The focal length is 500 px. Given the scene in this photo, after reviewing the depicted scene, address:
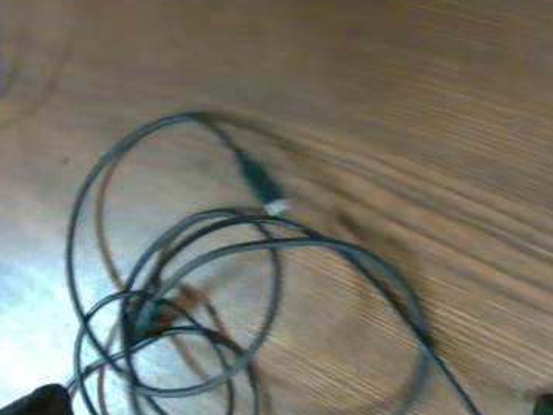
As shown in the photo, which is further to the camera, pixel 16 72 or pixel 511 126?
pixel 16 72

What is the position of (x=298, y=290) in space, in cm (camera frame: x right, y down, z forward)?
(1.1, 4.1, 24.4)

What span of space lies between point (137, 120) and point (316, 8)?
0.119 meters

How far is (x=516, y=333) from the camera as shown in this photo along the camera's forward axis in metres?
0.199

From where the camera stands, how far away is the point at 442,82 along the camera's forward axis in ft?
0.717

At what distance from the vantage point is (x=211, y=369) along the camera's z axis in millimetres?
264

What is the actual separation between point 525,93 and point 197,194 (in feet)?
0.543

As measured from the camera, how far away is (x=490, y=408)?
0.662 feet

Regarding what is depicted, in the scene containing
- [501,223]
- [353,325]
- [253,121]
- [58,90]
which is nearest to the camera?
[501,223]

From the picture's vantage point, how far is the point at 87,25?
0.315 meters

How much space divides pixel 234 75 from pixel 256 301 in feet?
0.385

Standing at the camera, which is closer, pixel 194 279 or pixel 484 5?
pixel 484 5

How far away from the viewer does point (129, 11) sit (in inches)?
11.84

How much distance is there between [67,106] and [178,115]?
0.085 metres

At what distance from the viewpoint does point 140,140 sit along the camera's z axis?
292 millimetres

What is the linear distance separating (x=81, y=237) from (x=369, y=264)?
0.179 metres

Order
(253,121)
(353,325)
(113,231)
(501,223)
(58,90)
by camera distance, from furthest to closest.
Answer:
(58,90), (113,231), (253,121), (353,325), (501,223)

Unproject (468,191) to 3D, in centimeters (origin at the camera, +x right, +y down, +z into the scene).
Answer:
(8.2, -0.7, 21.1)

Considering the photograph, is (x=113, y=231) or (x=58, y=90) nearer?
(x=113, y=231)

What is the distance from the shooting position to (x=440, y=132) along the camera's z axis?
0.714ft

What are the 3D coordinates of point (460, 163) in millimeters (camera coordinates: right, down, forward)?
(80, -19, 213)

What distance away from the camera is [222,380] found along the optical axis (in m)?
0.249

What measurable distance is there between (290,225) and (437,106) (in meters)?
0.088
